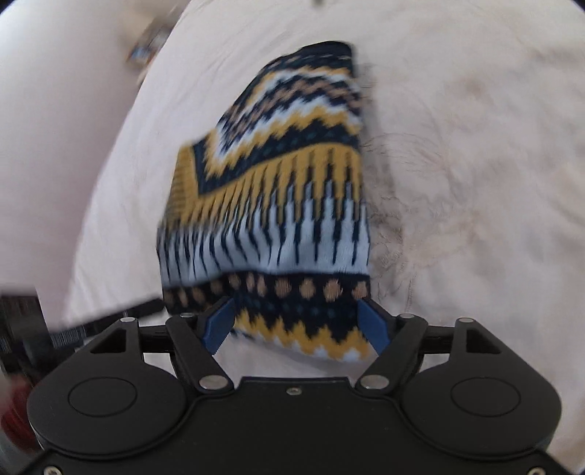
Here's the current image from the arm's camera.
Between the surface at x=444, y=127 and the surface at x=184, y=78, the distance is fifty-five centimetres.
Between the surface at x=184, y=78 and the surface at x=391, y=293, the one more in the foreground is the surface at x=391, y=293.
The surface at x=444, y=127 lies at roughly fifteen centimetres from the camera.
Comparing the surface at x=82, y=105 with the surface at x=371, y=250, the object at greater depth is the surface at x=82, y=105.
